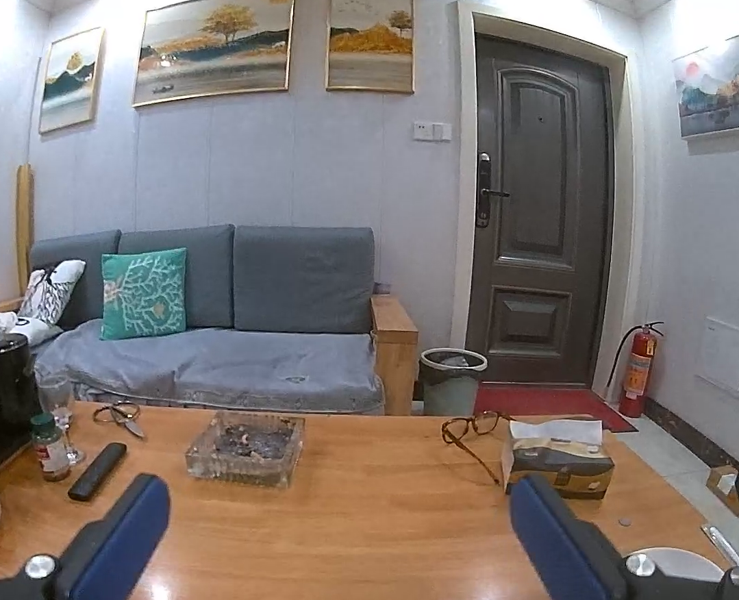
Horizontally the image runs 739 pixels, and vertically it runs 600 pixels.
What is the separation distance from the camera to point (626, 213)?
1.96 m

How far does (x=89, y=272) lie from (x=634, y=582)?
215.8 cm

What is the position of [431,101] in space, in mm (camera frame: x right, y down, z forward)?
(298, -934, 1792)

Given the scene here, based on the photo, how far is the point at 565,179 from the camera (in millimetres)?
2071

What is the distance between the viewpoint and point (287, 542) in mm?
404

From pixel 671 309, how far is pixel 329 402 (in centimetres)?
178.4

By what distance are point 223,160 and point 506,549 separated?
73.53 inches

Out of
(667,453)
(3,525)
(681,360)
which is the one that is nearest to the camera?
(3,525)

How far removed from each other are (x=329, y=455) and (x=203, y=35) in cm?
202.2

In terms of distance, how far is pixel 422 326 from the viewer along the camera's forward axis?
195.2cm

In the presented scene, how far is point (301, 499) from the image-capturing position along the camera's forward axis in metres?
0.49

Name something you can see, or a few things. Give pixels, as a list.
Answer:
- white bowls (674, 566)

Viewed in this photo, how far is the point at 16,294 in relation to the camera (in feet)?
5.58

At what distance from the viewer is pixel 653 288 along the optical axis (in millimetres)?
1895

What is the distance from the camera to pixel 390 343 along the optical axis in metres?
1.19

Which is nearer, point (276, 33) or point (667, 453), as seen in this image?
point (667, 453)

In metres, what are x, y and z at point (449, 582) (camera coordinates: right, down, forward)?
(0.088, 0.284, 0.352)

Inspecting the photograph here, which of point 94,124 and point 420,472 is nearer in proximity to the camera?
point 420,472
